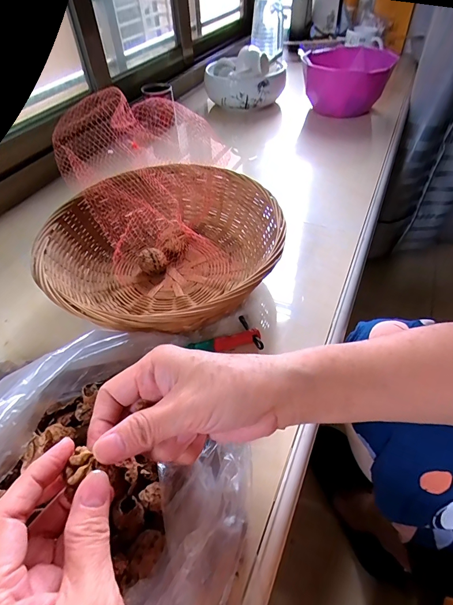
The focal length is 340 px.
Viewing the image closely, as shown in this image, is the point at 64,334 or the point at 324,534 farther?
the point at 324,534

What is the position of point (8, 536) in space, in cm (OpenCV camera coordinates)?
(-9.7, 10.4, 15.2)

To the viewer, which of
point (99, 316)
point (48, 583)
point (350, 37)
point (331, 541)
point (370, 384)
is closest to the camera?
point (48, 583)

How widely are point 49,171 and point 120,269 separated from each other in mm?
218

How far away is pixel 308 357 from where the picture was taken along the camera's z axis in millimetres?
220

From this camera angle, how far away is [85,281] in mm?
409

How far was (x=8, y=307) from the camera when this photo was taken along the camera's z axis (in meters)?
0.408

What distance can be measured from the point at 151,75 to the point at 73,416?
1103mm

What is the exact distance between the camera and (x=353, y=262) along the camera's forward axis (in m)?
0.448

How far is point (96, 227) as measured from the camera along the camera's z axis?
442mm

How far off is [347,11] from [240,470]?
1547 millimetres

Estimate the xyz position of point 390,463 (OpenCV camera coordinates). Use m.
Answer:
(0.164, 0.161, 0.340)

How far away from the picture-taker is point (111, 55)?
800 millimetres

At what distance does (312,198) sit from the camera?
1.077 m

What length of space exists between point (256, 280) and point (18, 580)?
9.61 inches

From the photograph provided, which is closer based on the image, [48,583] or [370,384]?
[48,583]

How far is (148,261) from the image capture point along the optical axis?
410mm

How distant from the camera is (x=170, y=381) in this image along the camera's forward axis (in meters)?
0.206

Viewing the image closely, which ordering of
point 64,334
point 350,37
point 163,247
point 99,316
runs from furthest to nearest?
point 350,37 > point 163,247 > point 64,334 > point 99,316

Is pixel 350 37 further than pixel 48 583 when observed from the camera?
Yes

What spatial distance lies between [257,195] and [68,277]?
9.68 inches

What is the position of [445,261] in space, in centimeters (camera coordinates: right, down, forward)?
(74.4, -13.8, 115.1)

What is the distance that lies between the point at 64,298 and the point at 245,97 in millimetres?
711
